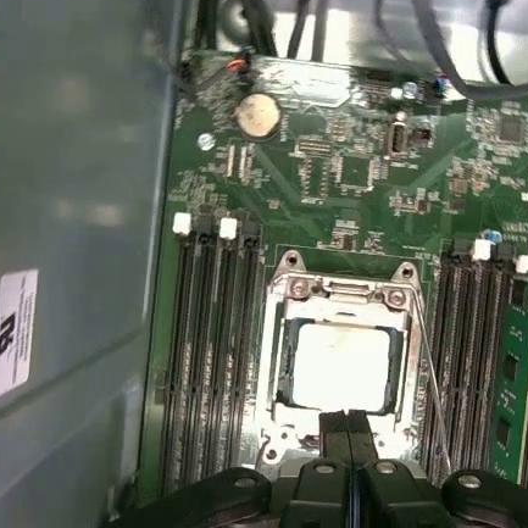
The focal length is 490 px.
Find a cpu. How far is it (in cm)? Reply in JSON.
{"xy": [338, 363], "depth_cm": 22.5}
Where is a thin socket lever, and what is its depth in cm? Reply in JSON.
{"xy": [432, 373], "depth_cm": 23.1}
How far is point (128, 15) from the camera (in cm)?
17.2
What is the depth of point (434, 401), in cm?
23.2
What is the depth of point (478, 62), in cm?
24.7
